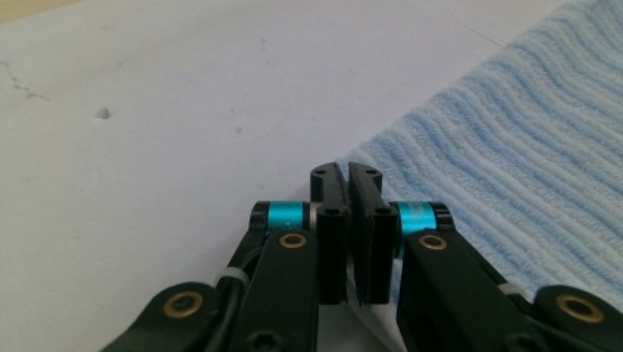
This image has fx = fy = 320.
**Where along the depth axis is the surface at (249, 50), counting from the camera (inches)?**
6.4 in

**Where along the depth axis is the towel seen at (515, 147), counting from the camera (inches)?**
5.3 in

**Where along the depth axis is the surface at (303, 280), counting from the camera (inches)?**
2.2 in

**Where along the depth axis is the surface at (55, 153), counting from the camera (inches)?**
4.8 in

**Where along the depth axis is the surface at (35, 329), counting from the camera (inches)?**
3.5 in

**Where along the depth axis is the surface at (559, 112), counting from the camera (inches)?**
5.9 in

